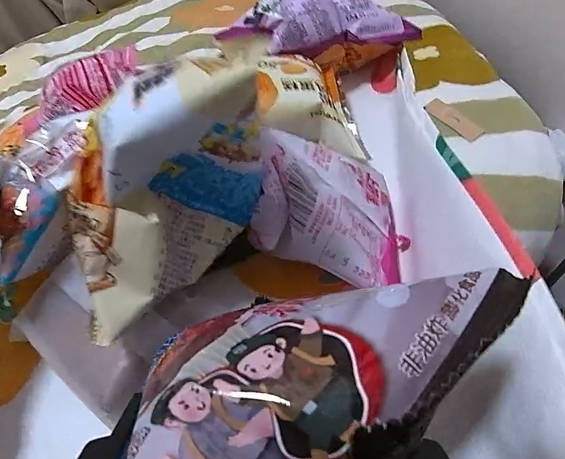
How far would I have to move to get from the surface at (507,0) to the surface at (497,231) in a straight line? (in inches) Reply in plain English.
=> About 35.6 inches.
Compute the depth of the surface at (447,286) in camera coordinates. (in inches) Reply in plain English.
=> 3.7 inches from the camera.
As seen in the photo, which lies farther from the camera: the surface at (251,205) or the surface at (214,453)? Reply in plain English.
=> It would be the surface at (251,205).
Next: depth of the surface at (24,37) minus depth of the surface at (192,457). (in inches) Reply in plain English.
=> By about 44.8 inches.
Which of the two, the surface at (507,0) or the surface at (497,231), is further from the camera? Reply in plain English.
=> The surface at (507,0) is farther.
